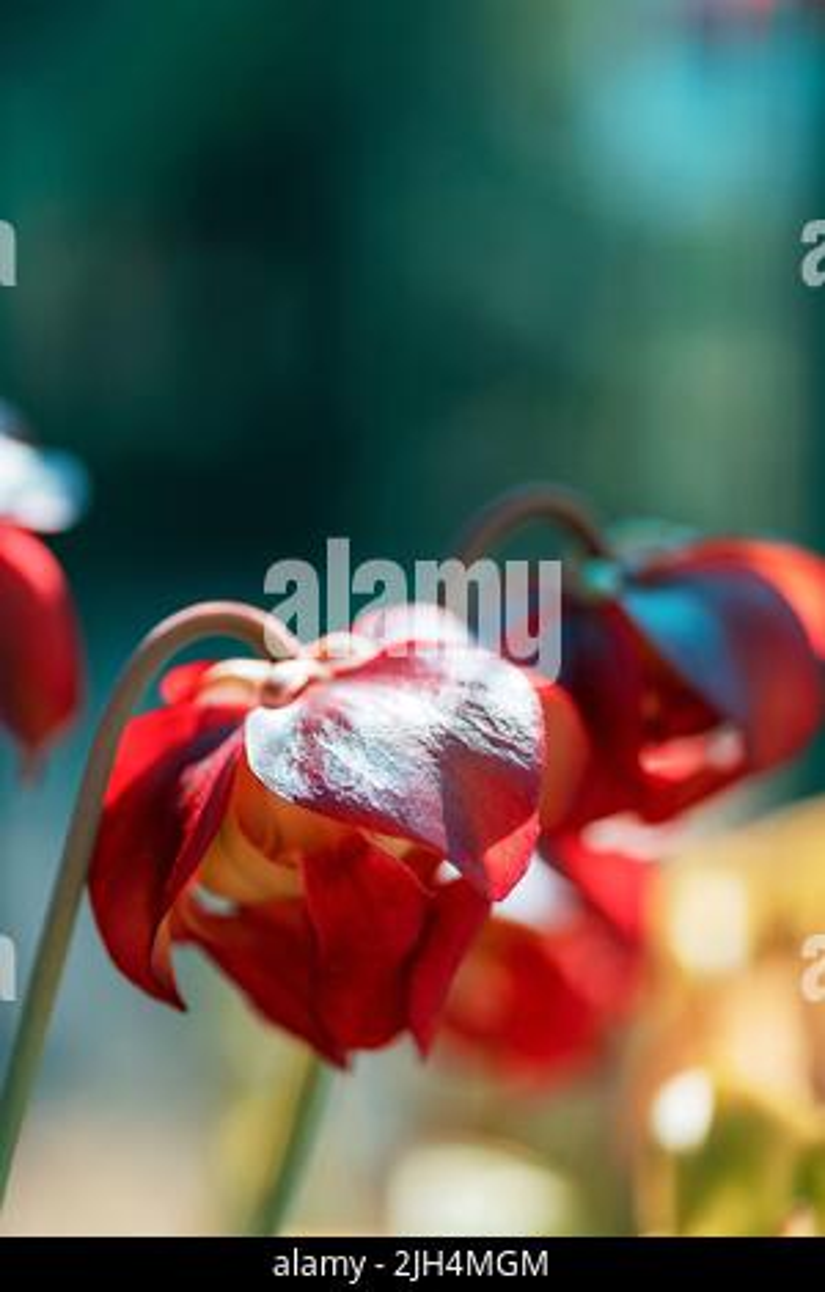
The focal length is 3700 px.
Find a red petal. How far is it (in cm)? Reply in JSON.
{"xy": [416, 757], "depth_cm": 43.0}
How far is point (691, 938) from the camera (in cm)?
62.3
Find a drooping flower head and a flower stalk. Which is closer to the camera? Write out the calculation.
Drooping flower head: pixel (323, 826), depth ≈ 45.4 cm
Flower stalk: pixel (292, 1150), depth ≈ 51.1 cm
Compare the depths: 45.4 < 51.1
Closer: drooping flower head
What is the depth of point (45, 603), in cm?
49.7
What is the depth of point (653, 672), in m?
0.514
